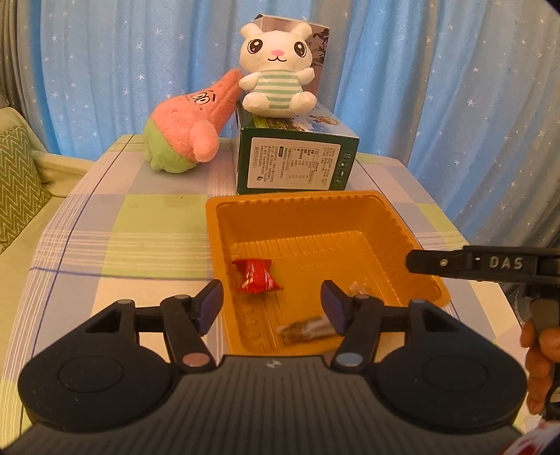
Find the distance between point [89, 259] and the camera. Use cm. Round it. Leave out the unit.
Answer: 30
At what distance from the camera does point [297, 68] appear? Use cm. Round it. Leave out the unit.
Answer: 37
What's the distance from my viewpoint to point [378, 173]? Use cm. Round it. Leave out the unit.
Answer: 61
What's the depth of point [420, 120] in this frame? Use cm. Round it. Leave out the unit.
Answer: 66
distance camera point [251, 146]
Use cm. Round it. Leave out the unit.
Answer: 40
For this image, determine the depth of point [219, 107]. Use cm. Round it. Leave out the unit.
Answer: 47
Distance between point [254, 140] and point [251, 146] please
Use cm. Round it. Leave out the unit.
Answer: 1
